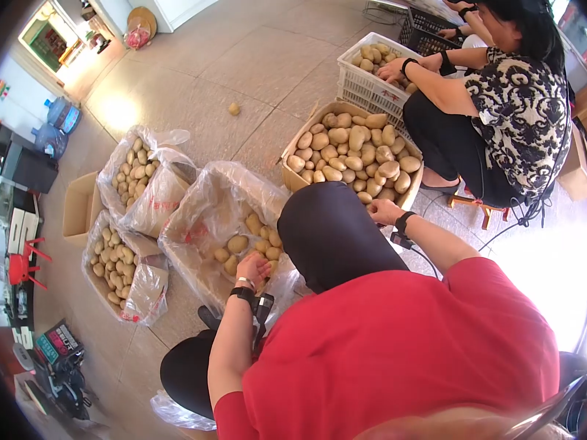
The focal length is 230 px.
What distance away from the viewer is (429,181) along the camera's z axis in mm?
779

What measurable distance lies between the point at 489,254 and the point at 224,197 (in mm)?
1197

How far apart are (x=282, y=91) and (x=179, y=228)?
79.6 cm

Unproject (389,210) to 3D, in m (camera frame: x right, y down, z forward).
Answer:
(0.250, -0.025, 0.553)

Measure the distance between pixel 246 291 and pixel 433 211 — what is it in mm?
782

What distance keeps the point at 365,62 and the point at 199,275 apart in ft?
3.180

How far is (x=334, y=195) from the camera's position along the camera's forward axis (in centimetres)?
36.3

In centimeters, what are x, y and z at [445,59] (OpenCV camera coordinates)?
(53.8, -59.0, 51.5)

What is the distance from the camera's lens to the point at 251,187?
654 mm

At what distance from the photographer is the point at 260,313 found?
18.77 inches

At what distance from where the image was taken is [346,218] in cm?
35.3

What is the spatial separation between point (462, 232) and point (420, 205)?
249 mm

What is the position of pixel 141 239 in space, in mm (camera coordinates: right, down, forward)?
(-611, 75, 752)

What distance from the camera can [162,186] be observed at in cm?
73.9

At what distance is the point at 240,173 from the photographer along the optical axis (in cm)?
68.3

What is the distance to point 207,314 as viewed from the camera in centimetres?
78.6

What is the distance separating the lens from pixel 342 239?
35.0 cm

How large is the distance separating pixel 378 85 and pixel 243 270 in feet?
2.508
